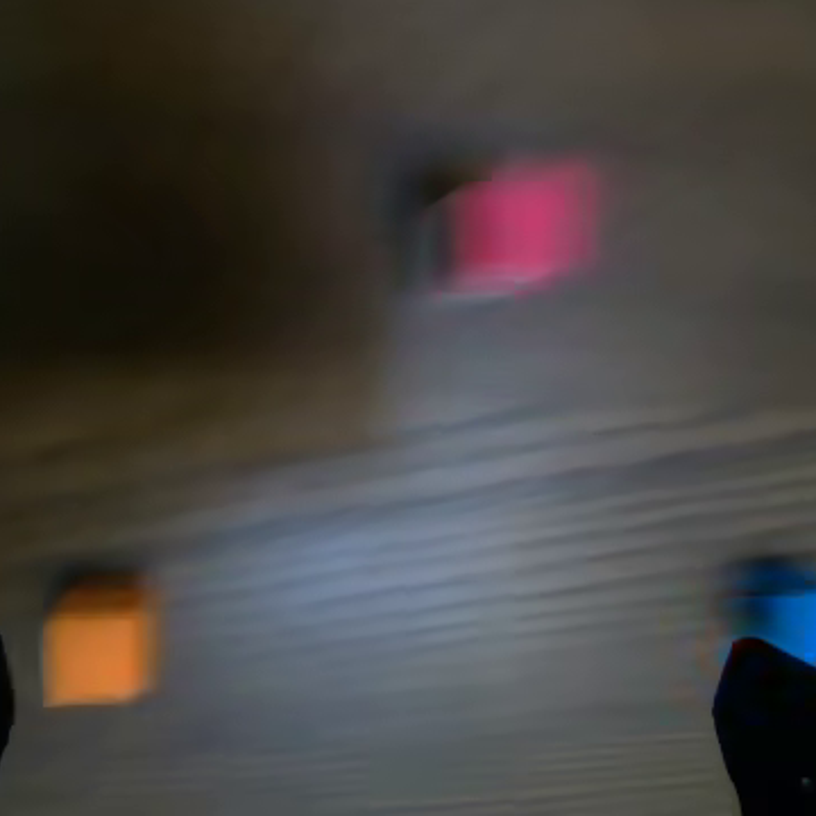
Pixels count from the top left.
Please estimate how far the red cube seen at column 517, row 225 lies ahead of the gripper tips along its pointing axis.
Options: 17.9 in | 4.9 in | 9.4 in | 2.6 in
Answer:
4.9 in
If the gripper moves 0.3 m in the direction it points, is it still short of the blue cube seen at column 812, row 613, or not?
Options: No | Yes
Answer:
No
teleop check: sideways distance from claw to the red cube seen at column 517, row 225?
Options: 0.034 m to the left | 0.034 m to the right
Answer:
0.034 m to the right
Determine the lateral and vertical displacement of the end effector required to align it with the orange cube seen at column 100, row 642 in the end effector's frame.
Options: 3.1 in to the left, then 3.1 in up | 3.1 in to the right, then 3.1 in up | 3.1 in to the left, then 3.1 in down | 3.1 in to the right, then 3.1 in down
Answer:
3.1 in to the left, then 3.1 in down
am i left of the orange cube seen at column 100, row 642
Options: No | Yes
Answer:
No
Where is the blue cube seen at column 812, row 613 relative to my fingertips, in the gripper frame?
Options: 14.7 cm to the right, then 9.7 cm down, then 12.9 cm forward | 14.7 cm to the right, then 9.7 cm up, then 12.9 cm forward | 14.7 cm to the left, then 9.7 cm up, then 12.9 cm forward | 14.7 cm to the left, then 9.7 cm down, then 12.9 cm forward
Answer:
14.7 cm to the right, then 9.7 cm down, then 12.9 cm forward
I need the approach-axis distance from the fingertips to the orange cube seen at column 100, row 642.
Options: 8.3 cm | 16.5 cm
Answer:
8.3 cm
